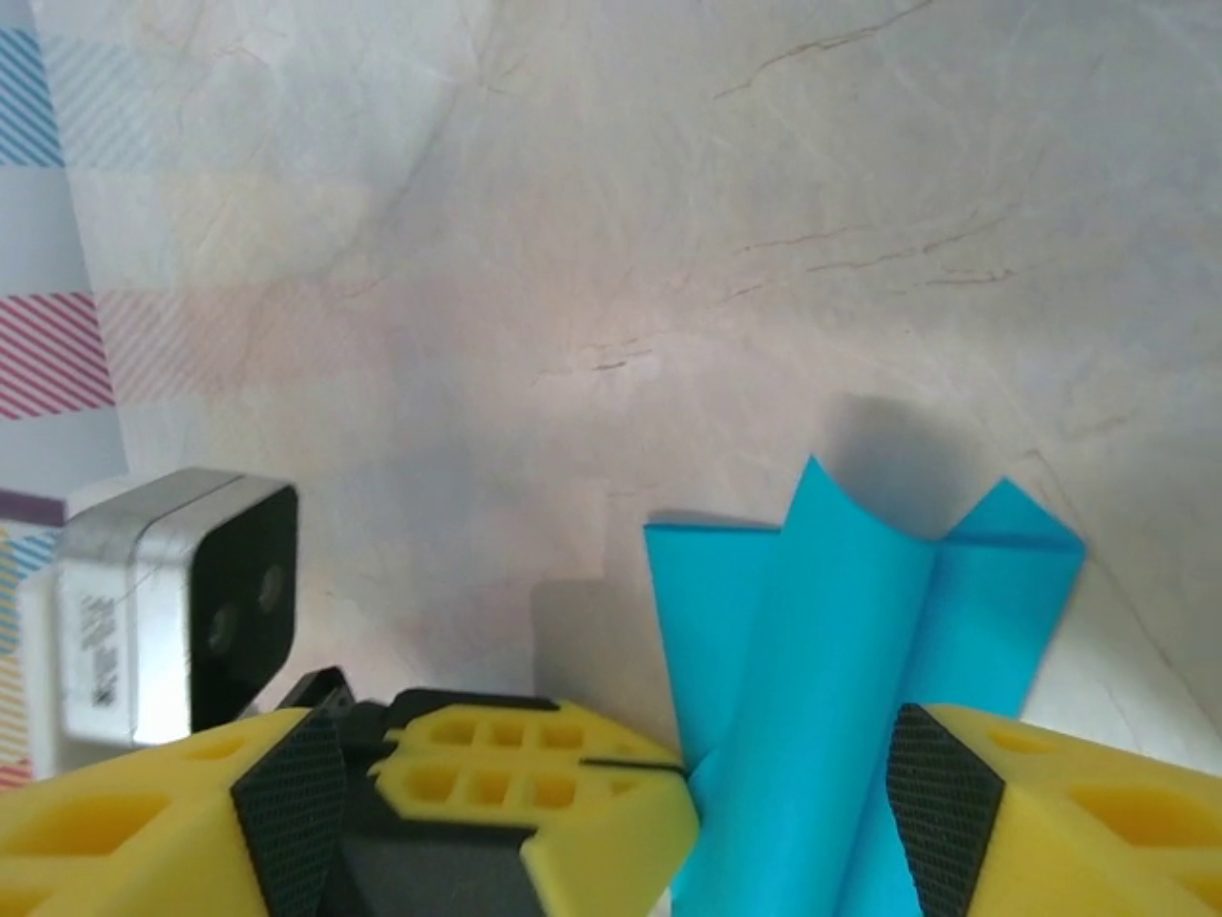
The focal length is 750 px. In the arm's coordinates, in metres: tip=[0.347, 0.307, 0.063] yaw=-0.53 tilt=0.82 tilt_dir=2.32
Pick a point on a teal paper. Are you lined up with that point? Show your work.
Teal paper: pixel (808, 625)
Going straight down, the gripper lands at: (806, 627)
Gap right in the image ≈ 0.000 m
Gap up in the image ≈ 0.000 m
Image right, in the arm's axes = (cos(yaw), sin(yaw)) = (cos(-0.53), sin(-0.53)) = (0.863, -0.506)
Image up, in the arm's axes = (-sin(yaw), cos(yaw)) = (0.506, 0.863)
Move = gap right × image right + gap up × image up = 0.000 × (0.863, -0.506) + 0.000 × (0.506, 0.863) = (0.000, 0.000) m
Goal = tip + move = (0.347, 0.307) + (0.000, 0.000) = (0.347, 0.307) m
Length of the move = √(0.000² + 0.000²) = 0.000 m
Lined up (within 0.02 m)? 0.000 < 0.02, so yes
